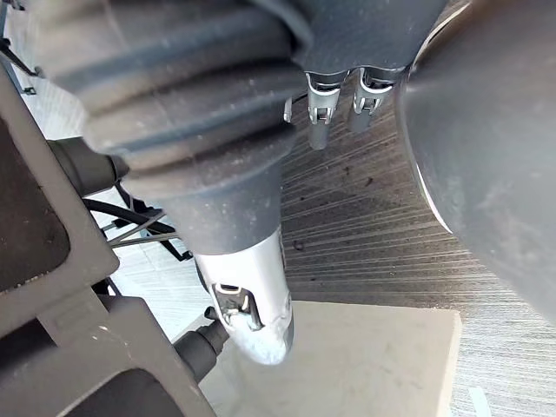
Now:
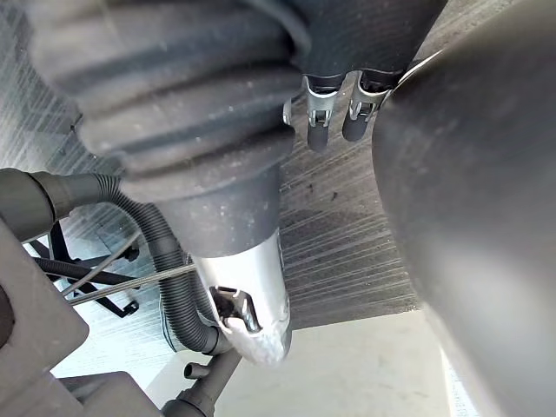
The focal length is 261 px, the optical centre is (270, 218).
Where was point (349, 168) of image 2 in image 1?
[388, 155]
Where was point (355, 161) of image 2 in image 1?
[395, 148]
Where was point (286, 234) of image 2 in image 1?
[319, 212]
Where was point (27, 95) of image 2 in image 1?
hidden
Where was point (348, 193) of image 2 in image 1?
[384, 180]
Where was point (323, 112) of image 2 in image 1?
on the gripper
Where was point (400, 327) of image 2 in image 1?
[417, 322]
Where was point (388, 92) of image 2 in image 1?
on the gripper
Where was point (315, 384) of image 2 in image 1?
[321, 351]
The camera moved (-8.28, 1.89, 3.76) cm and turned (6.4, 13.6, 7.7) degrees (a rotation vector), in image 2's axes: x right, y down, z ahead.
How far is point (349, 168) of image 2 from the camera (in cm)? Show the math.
Match in image 1: (388, 155)
Lens distortion: small
With the camera's turn undone = (388, 155) rotated by (-6.4, -13.6, -7.7) degrees = (311, 179)
Parallax in x = 311 - 349 = -38 px
Pixels from centre = 311 - 270 = 41 px
Depth = (focal length · move right - pixels from centre · move ahead) / parallax = (261 · (-8.28) - 41 · 3.76) / (-38) = (-2161.08 - 154.16) / (-38) = -2315.24 / (-38) = 60.9 cm
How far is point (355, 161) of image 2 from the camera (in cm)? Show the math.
Match in image 1: (395, 148)
Lens distortion: small
With the camera's turn undone = (395, 148) rotated by (-6.4, -13.6, -7.7) degrees = (316, 172)
Parallax in x = 316 - 355 = -39 px
Pixels from centre = 316 - 270 = 46 px
Depth = (focal length · move right - pixels from centre · move ahead) / parallax = (261 · (-8.28) - 46 · 3.76) / (-39) = (-2161.08 - 172.96) / (-39) = -2334.04 / (-39) = 59.8 cm
